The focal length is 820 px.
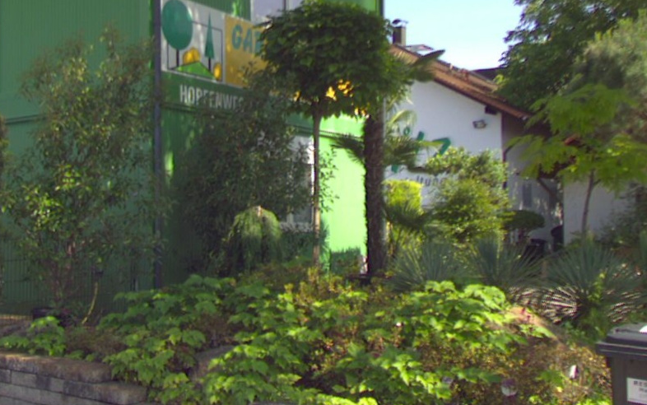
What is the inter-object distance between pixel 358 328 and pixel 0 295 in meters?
4.06

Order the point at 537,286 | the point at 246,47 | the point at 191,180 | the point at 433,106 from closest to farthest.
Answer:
the point at 537,286
the point at 191,180
the point at 246,47
the point at 433,106

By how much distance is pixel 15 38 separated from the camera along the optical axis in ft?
34.6

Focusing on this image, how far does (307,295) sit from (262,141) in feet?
11.1

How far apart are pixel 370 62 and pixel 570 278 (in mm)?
3736

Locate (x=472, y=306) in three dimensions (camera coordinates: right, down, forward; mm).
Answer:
(976, 688, 5941)

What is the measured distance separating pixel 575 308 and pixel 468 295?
1.57 metres

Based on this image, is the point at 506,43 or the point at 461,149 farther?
the point at 506,43

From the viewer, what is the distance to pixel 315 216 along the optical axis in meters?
10.4

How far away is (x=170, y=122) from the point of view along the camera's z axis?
31.7 ft

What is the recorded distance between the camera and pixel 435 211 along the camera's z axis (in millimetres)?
14008

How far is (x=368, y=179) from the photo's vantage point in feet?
37.6

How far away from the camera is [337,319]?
5918 mm

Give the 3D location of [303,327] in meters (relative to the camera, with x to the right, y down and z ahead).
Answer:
(-0.15, 0.88, 6.10)

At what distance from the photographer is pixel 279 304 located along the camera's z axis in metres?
6.23

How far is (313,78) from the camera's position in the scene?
10203mm

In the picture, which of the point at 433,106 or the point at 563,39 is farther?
the point at 433,106

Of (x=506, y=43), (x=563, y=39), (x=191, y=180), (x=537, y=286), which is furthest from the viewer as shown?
(x=506, y=43)

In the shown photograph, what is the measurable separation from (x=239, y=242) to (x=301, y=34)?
2.68 meters

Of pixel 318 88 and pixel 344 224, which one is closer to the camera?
pixel 318 88

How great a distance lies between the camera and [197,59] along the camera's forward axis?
33.3 ft

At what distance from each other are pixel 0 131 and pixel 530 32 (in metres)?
29.8

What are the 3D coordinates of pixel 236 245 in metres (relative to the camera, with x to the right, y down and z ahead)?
(-0.97, 0.47, 9.23)
